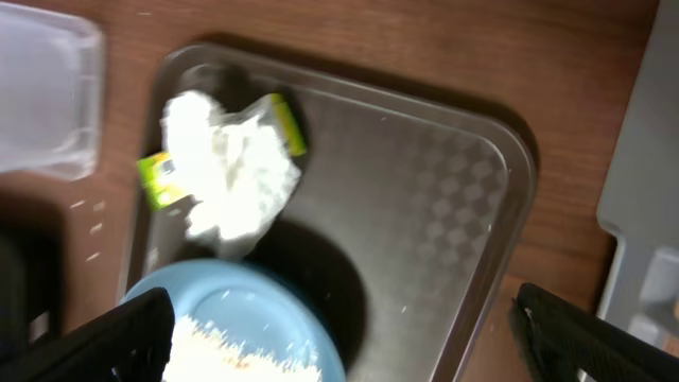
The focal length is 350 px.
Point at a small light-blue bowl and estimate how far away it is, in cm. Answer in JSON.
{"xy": [223, 293], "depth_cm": 30.4}
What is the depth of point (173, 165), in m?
0.267
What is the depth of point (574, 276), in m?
0.250
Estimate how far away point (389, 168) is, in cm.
26.2
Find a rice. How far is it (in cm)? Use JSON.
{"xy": [208, 360], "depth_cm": 31.7}
